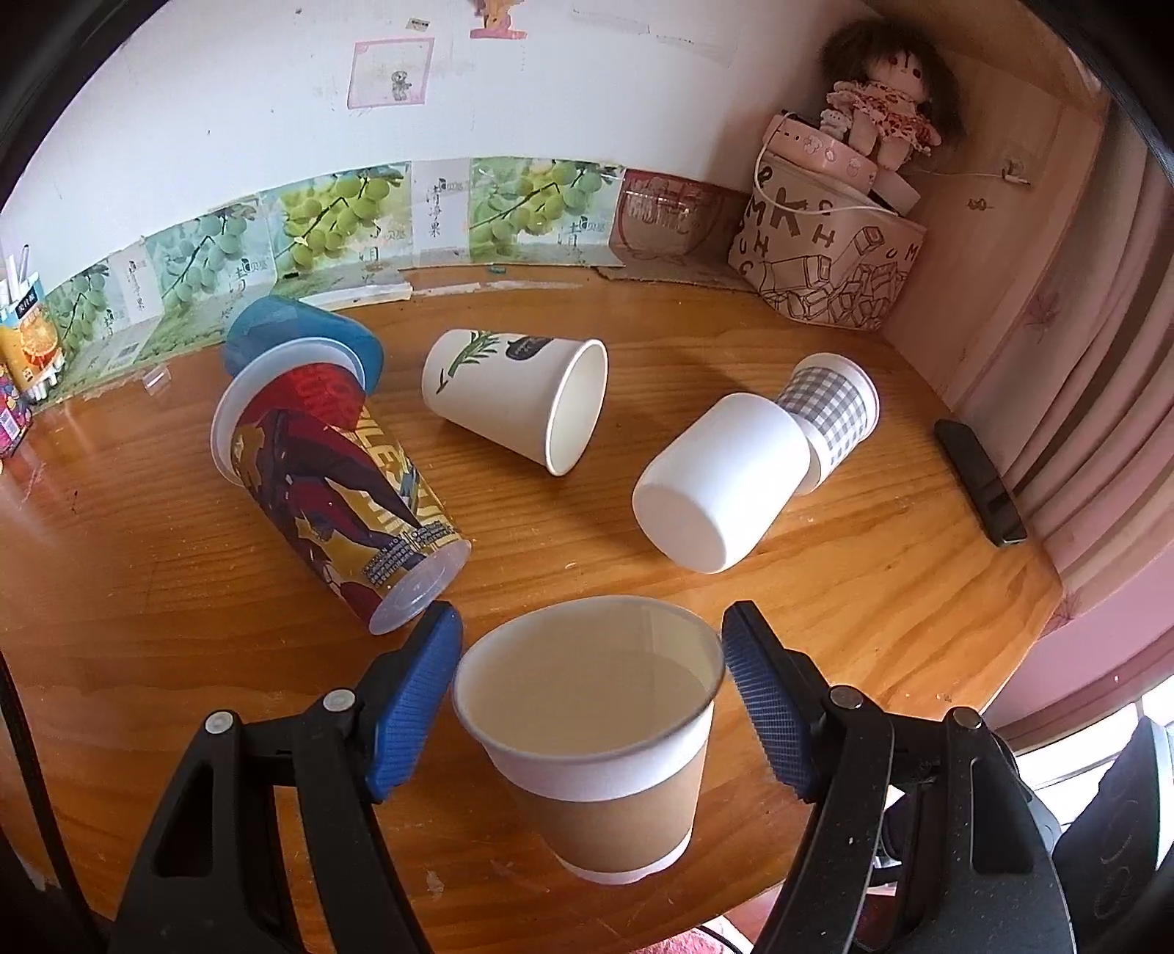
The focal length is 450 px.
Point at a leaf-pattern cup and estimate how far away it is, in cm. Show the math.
Pixel: (514, 404)
Edges: (487, 439), (541, 336)
Span in pixels = √((541 - 487)² + (439 - 336)²) = 116 px
True span ≈ 5.7 cm
Distance from the camera = focal length · true span / span in pixels = 450 · 5.7 / 116 = 22.1 cm
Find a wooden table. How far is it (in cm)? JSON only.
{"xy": [881, 588], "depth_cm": 23.5}
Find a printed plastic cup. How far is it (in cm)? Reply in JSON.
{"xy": [331, 485], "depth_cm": 14.3}
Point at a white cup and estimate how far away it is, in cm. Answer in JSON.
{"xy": [723, 489], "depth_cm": 19.1}
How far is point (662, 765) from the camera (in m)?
0.080
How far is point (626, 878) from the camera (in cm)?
10.1
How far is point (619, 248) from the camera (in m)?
0.456
